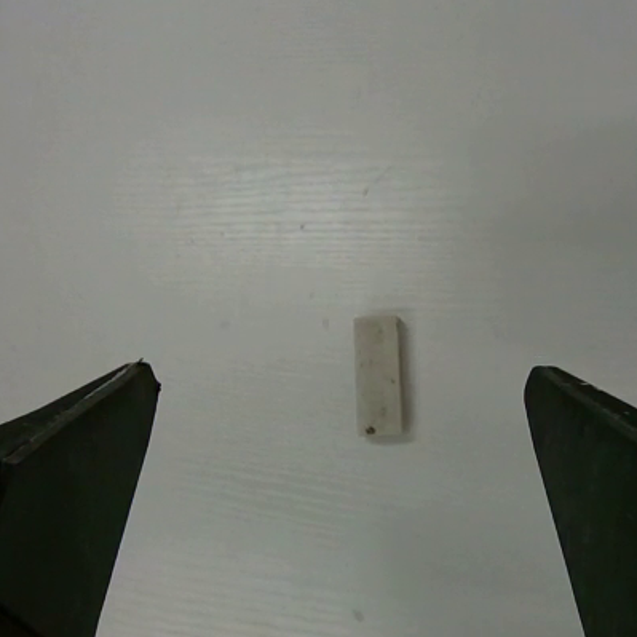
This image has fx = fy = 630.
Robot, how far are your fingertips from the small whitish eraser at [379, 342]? 0.141 m
